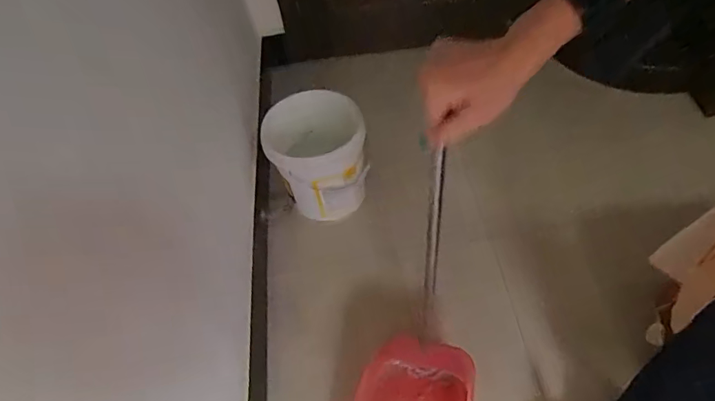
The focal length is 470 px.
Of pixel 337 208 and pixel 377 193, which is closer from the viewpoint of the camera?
pixel 337 208

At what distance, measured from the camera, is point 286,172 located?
1.259 meters

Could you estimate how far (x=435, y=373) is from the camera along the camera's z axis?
1.005m

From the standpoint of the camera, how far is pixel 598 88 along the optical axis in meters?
0.894

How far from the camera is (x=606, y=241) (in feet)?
3.478

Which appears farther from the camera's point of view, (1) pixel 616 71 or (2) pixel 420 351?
(2) pixel 420 351

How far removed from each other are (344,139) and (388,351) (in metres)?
0.733

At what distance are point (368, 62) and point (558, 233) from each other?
0.722 metres

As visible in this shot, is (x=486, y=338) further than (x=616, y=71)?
Yes

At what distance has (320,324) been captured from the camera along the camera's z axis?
1.138m

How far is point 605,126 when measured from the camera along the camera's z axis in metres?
0.949

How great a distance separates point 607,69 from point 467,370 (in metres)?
0.768

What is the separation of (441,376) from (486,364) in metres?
0.105

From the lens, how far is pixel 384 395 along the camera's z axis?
99.6 cm

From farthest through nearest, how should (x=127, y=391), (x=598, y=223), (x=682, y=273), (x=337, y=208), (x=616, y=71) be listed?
(x=337, y=208), (x=598, y=223), (x=682, y=273), (x=127, y=391), (x=616, y=71)

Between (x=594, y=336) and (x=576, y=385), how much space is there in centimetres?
12.1

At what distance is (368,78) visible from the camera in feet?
4.740

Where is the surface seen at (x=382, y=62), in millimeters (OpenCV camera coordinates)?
(77, -407, 1411)

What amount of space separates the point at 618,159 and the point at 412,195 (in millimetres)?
741

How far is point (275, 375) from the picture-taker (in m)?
1.083

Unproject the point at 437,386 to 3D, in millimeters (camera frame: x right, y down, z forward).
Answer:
(173, 399, 1000)

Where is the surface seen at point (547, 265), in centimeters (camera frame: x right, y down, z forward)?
(44.2, 15.2, 107.3)

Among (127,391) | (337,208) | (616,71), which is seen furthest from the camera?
(337,208)
